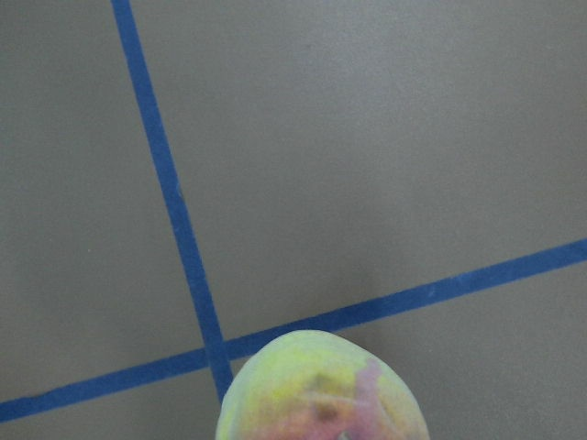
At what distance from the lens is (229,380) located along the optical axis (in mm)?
211

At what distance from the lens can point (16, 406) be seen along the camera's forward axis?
0.220 meters

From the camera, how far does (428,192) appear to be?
212 millimetres

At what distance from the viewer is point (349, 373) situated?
0.520ft

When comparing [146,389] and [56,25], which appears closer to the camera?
[146,389]

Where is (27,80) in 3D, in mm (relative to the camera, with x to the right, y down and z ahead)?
(-149, -78, 236)

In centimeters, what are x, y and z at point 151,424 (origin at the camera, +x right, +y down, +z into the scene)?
(-7.1, 10.4, 21.3)

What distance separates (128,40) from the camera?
234mm

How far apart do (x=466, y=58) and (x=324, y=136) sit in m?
0.083

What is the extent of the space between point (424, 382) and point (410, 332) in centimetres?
2.5

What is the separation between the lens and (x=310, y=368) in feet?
0.523

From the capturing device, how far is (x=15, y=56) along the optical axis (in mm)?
238

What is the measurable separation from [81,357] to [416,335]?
6.75 inches

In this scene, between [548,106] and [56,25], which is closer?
[548,106]

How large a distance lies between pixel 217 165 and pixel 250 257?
5.1 cm

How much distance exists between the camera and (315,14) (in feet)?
0.741

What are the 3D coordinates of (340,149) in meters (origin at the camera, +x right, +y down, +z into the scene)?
(0.024, -0.035, 0.218)

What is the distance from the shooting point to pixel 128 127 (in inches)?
9.00

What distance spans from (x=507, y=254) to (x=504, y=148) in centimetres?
5.3

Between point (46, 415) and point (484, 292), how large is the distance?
231mm
